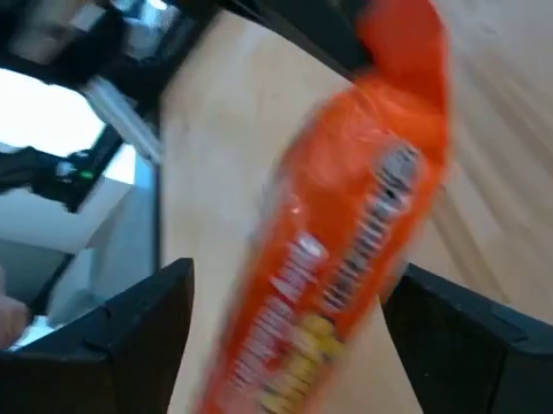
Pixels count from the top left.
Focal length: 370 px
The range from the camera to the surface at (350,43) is 8.0 cm.
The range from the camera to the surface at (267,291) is 7.7 cm.
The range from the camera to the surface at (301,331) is 7.6 cm.
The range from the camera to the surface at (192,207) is 31.0 cm.
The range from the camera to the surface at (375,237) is 7.1 cm.
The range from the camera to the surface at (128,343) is 6.2 cm.
